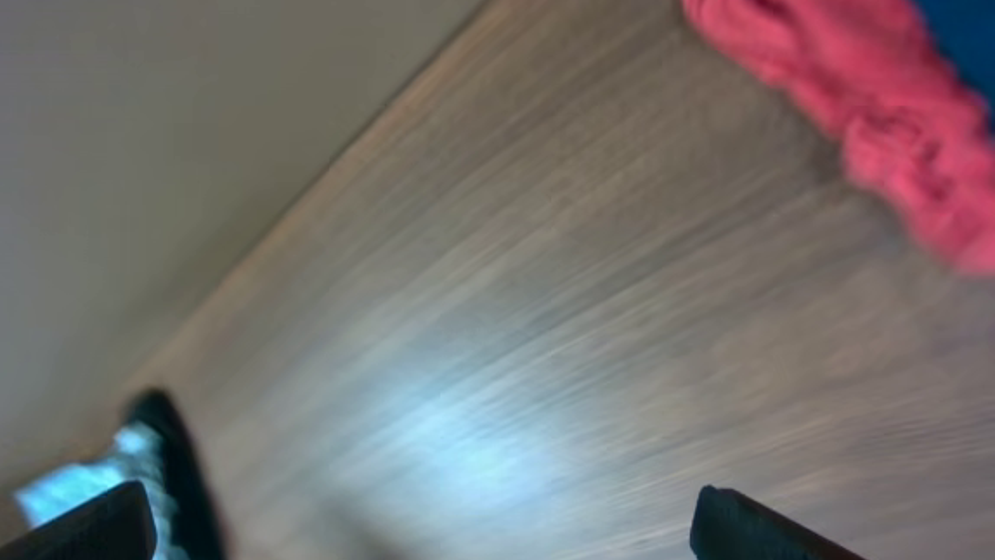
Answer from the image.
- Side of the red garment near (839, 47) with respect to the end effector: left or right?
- It's right for the red garment near (839, 47).
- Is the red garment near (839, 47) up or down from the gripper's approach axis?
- You'd move up.
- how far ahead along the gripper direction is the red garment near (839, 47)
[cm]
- Looks like 23.8 cm.
